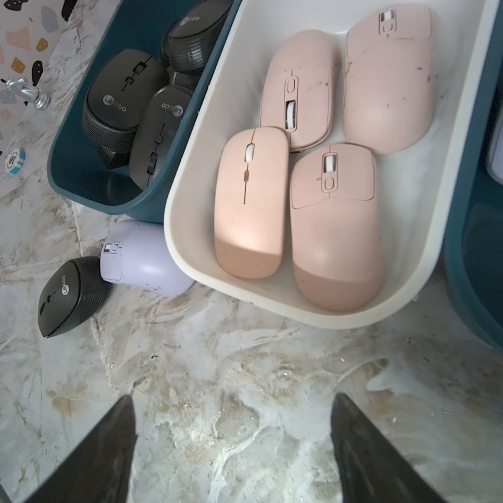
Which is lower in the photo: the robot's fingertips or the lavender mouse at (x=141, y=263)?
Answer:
the robot's fingertips
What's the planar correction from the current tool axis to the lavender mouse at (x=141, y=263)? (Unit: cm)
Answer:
left 7.9 centimetres and down 2.7 centimetres
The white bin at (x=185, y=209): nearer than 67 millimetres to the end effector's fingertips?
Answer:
no
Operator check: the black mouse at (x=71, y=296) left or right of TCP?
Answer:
left
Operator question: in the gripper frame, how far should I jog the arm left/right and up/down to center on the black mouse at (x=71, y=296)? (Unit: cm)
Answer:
left 15.8 centimetres and down 7.0 centimetres
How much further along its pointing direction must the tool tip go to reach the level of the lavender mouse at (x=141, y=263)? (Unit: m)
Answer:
0.144 metres
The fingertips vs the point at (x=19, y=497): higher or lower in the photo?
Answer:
higher
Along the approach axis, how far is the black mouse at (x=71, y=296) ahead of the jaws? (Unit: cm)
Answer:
16.0 centimetres
